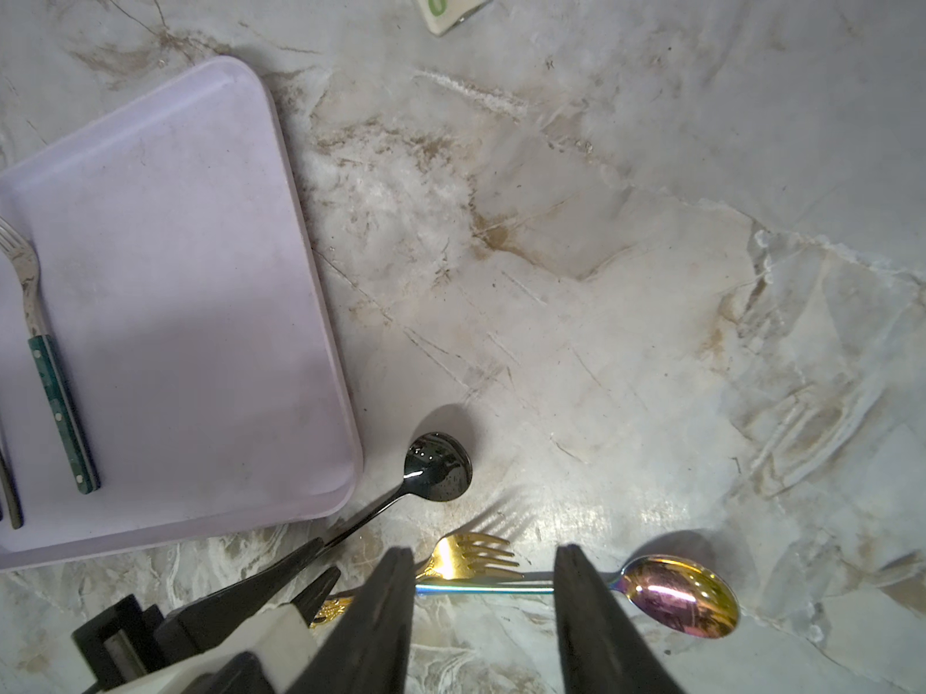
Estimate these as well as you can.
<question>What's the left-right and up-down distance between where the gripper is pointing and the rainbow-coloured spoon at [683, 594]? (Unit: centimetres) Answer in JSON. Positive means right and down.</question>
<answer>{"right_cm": 9.7, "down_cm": 10.1}</answer>
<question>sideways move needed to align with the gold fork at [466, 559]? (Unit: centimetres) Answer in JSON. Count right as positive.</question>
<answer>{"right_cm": -1.4}</answer>
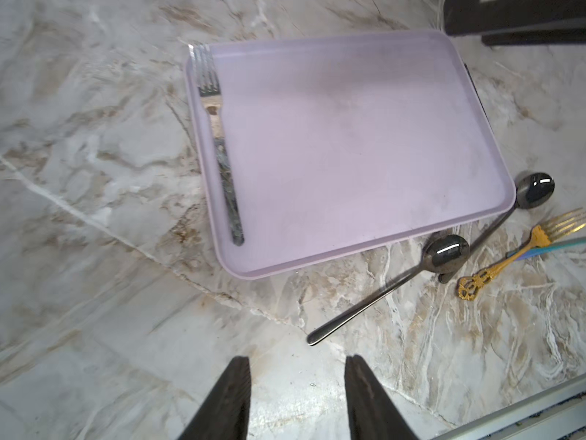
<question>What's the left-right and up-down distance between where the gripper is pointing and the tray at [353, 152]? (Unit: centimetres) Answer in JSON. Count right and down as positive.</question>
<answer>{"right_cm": 6.2, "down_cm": -2.7}</answer>
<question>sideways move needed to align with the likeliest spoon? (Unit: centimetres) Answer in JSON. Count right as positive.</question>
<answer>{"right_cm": 8.8}</answer>
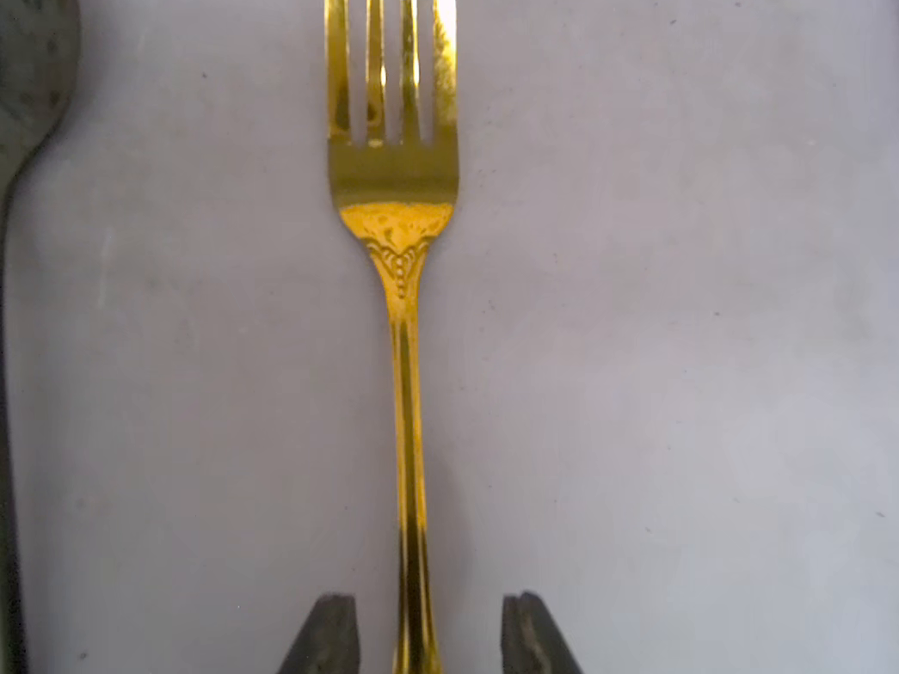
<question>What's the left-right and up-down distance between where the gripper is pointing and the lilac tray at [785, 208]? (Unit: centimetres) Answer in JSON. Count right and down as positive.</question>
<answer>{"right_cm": 7.5, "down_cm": -4.6}</answer>
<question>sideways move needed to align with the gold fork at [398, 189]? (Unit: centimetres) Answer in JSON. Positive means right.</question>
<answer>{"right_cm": -0.8}</answer>
